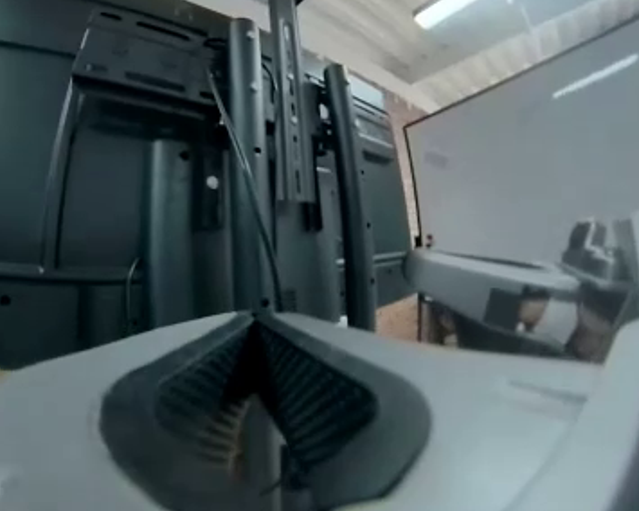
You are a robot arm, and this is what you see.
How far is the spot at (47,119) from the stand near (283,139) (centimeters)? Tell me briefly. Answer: The distance of the spot at (47,119) from the stand near (283,139) is about 34.0 centimeters.
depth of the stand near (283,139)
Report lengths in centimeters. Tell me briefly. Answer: The range from the camera to the stand near (283,139) is 38.5 centimeters.
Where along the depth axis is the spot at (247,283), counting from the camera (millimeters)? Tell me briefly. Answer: The estimated depth of the spot at (247,283) from the camera is 294 millimeters.
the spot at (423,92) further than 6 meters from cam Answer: No
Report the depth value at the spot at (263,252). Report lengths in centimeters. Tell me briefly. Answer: The range from the camera to the spot at (263,252) is 29.9 centimeters.
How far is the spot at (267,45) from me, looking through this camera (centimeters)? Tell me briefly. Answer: In this image, the depth of the spot at (267,45) is roughly 40.4 centimeters.
